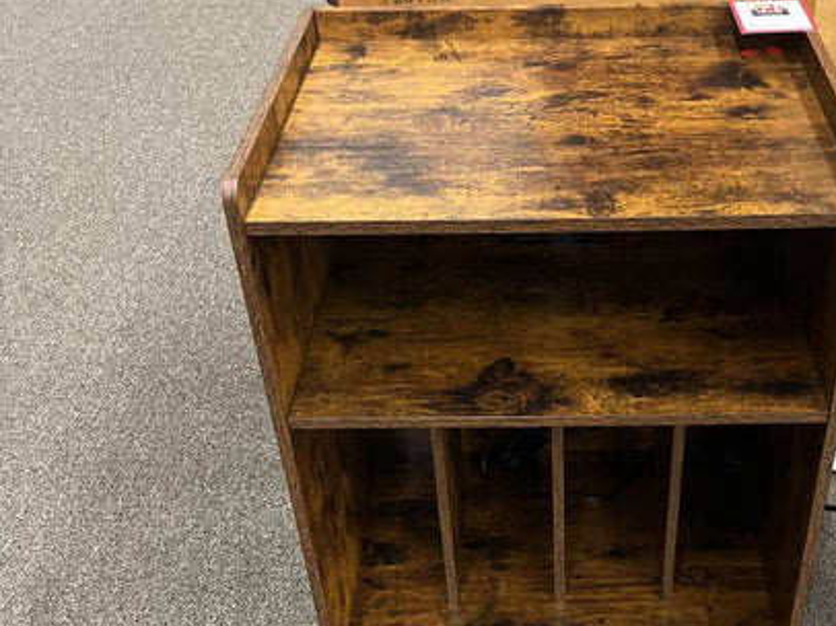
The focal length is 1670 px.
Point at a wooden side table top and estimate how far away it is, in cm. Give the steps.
Location: (550, 124)
Endpoints: (285, 124), (828, 130)
Span in pixels = sqrt((828 - 285)**2 + (130 - 124)**2) = 543 px
True span ~ 47.7 cm
Distance = focal length * true span / span in pixels = 1670 * 47.7 / 543 = 146.7 cm
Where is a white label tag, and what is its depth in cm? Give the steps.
Location: (771, 17)
Endpoints: (732, 11), (814, 23)
Span in pixels = sqrt((814 - 732)**2 + (23 - 11)**2) = 83 px
True span ~ 7.7 cm
Distance = focal length * true span / span in pixels = 1670 * 7.7 / 83 = 154.9 cm
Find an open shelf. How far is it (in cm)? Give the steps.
Location: (559, 332)
Endpoints: (307, 344), (806, 328)
Span in pixels = sqrt((806 - 307)**2 + (344 - 328)**2) = 499 px
True span ~ 46.4 cm
Distance = focal length * true span / span in pixels = 1670 * 46.4 / 499 = 155.3 cm
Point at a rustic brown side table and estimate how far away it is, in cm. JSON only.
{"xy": [552, 334], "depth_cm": 155.5}
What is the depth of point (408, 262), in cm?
164.4
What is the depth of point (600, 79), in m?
1.53
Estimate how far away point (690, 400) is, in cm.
148.1
